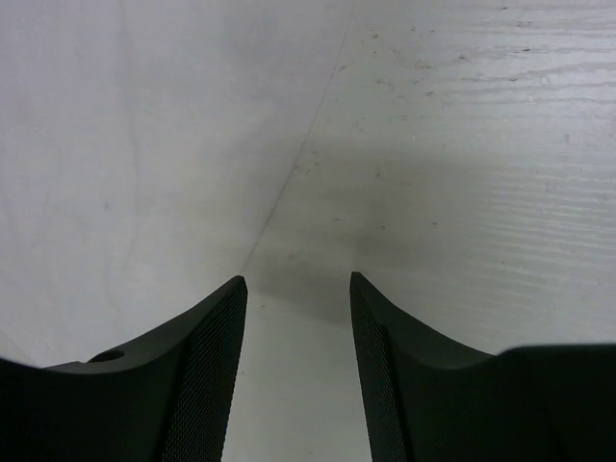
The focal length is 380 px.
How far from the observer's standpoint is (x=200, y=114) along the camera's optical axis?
0.534ft

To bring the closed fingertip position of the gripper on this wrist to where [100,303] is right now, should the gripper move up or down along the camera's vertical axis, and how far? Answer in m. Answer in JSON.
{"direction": "down", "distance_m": 0.020}

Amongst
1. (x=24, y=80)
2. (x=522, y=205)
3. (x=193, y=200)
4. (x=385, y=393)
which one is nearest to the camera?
(x=385, y=393)

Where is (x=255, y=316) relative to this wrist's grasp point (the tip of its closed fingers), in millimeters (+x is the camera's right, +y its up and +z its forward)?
(-20, -19, 27)

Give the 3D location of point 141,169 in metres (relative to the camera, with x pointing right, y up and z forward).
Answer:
(-0.081, 0.031, 0.182)

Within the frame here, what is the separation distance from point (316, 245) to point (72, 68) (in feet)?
0.491

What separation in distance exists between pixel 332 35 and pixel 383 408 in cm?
12.3

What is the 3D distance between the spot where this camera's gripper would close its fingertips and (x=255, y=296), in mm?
33

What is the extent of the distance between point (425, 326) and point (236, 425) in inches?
5.72

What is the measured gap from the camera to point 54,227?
0.703 feet

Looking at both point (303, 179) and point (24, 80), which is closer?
point (303, 179)

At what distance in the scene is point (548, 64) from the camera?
0.115 m

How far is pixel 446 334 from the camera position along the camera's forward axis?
0.476 feet

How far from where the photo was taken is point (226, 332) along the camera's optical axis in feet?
0.374

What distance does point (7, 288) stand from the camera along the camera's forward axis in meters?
0.245

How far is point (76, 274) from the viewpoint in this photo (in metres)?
0.216

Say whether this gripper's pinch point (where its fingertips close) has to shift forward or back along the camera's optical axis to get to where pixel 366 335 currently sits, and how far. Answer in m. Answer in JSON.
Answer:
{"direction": "back", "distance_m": 0.042}

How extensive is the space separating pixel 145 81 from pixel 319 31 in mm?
84

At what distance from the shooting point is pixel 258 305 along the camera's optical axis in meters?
0.174

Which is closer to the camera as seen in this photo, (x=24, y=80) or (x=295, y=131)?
(x=295, y=131)

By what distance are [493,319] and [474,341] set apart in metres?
0.012

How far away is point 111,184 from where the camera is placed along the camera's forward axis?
0.626 feet

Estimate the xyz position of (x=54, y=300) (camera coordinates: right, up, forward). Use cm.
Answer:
(-15.6, -4.1, 22.9)

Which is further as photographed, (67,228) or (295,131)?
(67,228)

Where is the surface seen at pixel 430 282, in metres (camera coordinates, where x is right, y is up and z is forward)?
(0.046, -0.018, 0.143)

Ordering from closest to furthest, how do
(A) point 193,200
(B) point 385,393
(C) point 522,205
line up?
(B) point 385,393, (C) point 522,205, (A) point 193,200

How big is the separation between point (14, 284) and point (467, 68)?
282mm
